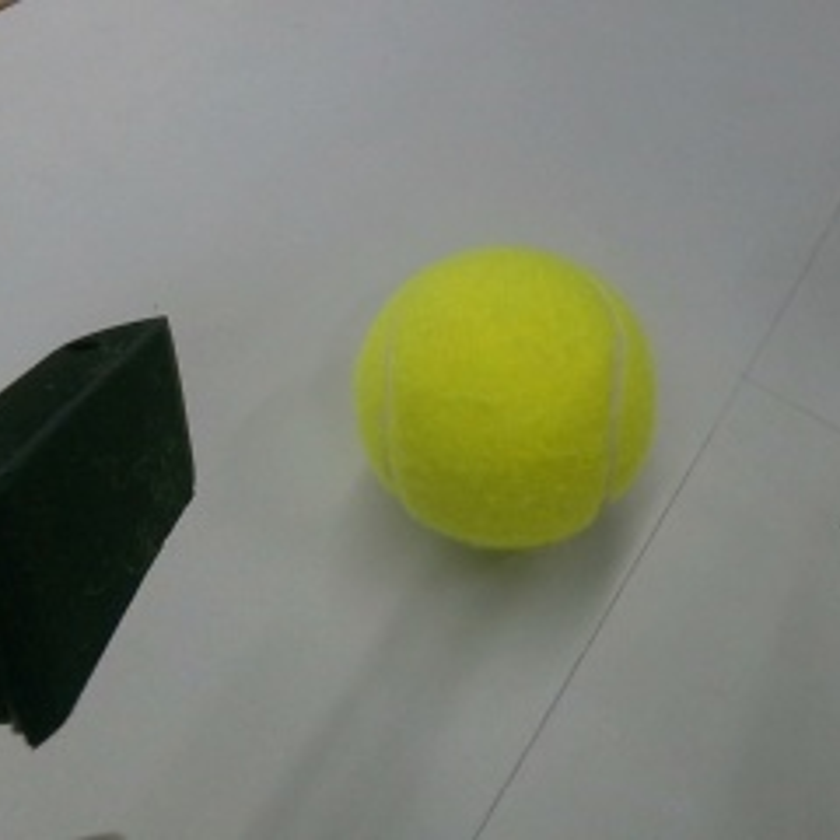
Q1. For a 10 cm opening, is the tennis ball at pixel (505,379) narrow enough? Answer yes or no.
A1. yes

